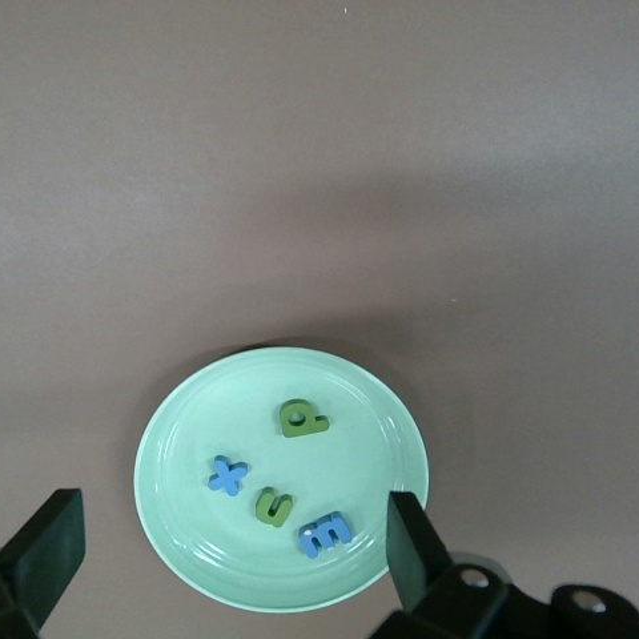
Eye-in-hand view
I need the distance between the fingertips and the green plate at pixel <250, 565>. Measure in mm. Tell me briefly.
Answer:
Estimated at 251mm.
